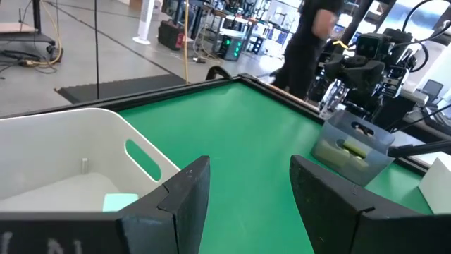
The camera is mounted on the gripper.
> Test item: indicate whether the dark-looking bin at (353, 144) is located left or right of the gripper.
right
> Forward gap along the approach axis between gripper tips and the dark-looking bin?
29.6 cm
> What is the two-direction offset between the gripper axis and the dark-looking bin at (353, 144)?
right 22.6 cm / down 11.7 cm
